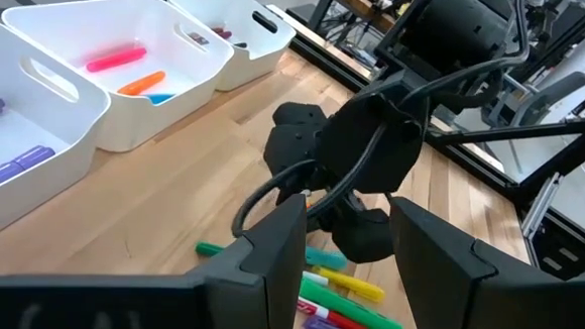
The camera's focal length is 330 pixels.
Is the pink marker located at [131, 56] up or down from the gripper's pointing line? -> up
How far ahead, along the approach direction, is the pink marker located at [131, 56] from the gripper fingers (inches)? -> 13.7
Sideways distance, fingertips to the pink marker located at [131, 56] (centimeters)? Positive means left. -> 26.6
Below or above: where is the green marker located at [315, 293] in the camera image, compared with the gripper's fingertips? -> below
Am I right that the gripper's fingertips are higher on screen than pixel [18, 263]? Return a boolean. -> true
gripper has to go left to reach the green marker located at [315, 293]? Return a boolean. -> true
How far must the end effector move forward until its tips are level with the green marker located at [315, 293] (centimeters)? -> 15.9
